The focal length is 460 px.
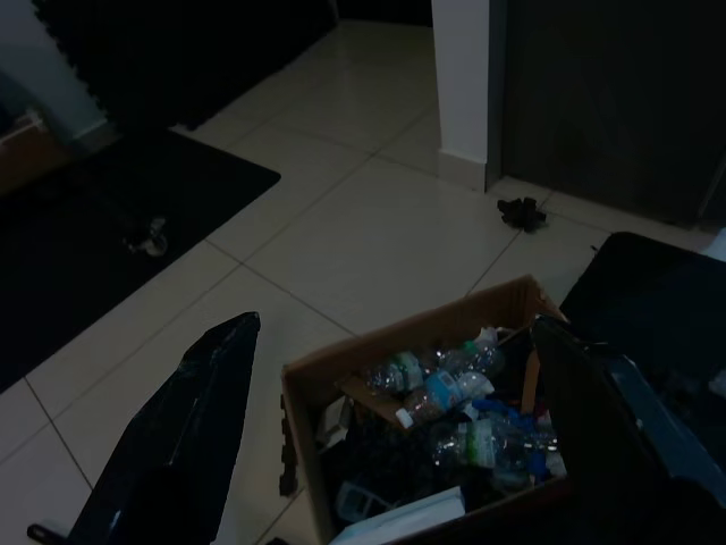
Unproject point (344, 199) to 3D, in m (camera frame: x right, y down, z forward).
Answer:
(-0.052, -0.182, 1.103)

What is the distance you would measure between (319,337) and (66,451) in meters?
0.482

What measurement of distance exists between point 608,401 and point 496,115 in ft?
3.102

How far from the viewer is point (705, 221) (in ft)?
2.646

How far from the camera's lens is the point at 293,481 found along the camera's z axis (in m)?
0.657

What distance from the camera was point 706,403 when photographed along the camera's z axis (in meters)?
0.603

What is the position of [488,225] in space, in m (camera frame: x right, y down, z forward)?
(0.260, -0.102, 0.950)

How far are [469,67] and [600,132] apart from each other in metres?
0.274

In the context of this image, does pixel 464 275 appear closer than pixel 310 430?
No

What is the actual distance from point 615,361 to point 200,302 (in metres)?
0.965

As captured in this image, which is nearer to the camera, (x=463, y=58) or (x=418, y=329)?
(x=418, y=329)

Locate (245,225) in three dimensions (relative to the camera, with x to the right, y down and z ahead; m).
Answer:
(-0.296, -0.119, 1.110)

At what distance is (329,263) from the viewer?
0.962m

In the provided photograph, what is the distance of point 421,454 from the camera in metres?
0.553

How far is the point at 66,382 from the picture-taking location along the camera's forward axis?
87.7 cm

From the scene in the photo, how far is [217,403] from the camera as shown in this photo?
0.256ft

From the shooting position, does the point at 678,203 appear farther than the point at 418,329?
Yes

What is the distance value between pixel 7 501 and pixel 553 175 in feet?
3.839

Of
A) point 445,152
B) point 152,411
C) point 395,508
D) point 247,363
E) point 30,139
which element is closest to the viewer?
point 152,411

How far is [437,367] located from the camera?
0.630 m

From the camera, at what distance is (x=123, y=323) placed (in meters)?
0.957

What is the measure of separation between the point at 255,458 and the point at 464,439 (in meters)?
0.345

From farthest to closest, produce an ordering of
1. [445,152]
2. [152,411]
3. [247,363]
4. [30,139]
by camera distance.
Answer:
[30,139] → [445,152] → [247,363] → [152,411]
